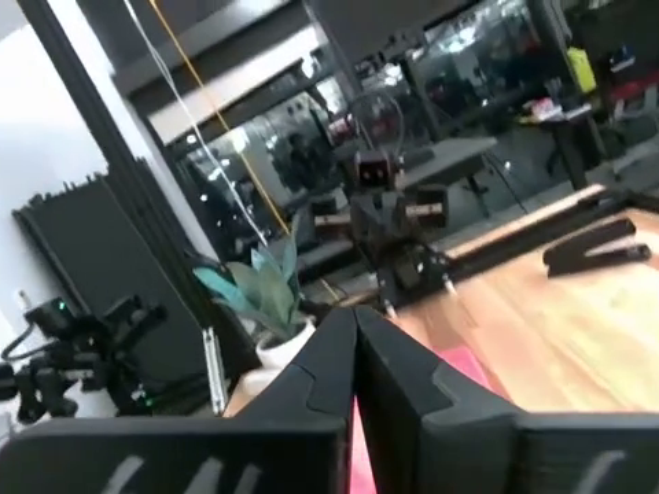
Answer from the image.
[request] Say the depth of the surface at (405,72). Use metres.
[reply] It's about 1.515 m away.
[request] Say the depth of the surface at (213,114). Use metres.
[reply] It's about 3.514 m away.
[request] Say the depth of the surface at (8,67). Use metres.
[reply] It's about 3.072 m away.
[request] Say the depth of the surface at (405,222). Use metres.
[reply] It's about 0.633 m away.
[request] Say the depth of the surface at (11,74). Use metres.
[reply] It's about 3.080 m away.
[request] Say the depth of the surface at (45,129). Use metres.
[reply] It's about 3.195 m away.
